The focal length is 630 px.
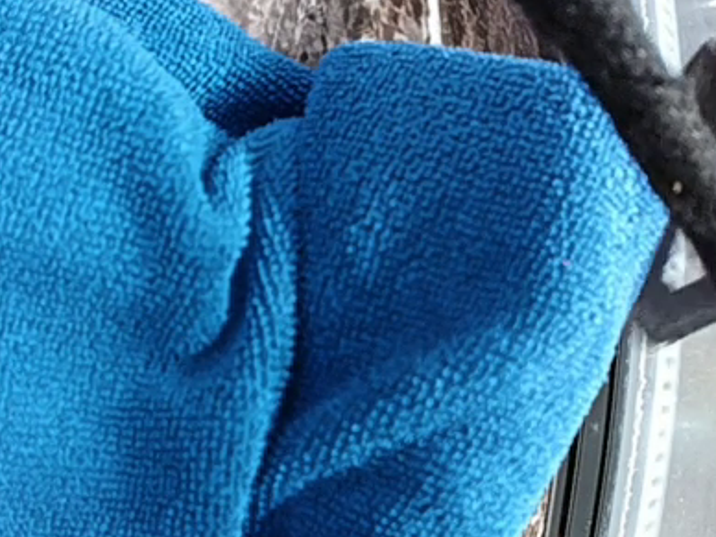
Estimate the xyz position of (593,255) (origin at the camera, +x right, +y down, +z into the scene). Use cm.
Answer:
(2.6, -0.2, 6.7)

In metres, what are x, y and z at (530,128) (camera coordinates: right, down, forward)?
(0.019, -0.016, 0.067)

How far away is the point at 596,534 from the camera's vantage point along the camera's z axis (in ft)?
0.70

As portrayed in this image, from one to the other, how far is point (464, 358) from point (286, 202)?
31mm

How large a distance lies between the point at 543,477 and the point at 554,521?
13.4 centimetres

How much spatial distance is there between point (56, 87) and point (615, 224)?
0.213 feet

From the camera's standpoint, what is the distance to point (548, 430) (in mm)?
71

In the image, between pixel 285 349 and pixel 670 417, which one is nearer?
pixel 285 349

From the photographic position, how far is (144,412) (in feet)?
0.24

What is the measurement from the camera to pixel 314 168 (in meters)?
0.08

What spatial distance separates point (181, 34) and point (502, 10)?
110mm

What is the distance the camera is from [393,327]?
74mm

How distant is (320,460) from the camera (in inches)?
2.87

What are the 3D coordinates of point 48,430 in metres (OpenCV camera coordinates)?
(-0.037, 0.019, 0.068)

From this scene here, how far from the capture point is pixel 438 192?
7.2cm

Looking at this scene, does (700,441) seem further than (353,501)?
Yes

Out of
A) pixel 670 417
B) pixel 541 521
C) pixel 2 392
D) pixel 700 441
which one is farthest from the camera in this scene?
pixel 700 441

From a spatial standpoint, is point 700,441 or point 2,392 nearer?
point 2,392

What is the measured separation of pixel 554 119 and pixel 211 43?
51 millimetres

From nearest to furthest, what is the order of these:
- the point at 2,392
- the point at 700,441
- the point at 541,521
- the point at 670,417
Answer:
the point at 2,392 < the point at 541,521 < the point at 670,417 < the point at 700,441

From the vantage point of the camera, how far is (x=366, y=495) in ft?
0.23

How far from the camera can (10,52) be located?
6.0cm
